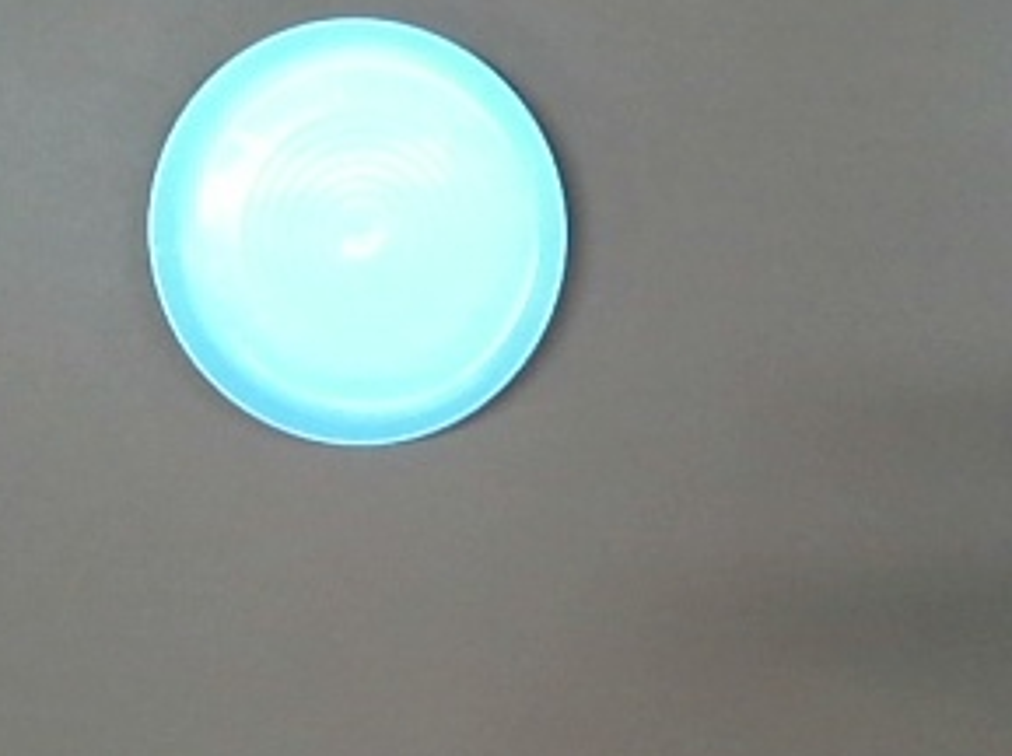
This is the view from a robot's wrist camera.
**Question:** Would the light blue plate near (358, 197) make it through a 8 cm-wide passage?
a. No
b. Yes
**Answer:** a

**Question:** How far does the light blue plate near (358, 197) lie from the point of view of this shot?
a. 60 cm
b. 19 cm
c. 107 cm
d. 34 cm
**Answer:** a

